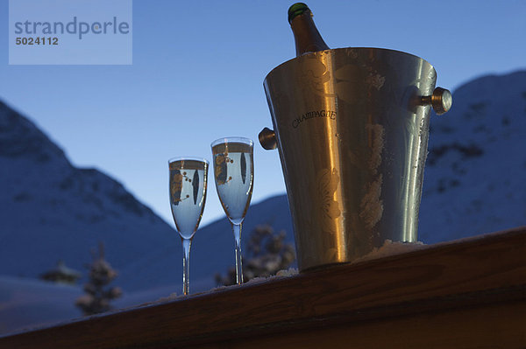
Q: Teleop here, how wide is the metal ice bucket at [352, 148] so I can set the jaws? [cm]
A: ~21.9 cm.
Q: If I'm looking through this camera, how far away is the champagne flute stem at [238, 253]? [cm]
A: ~92.8 cm.
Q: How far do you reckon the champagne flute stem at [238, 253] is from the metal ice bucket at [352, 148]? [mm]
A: ~231 mm.
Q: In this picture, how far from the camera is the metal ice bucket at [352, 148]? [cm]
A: ~77.4 cm.
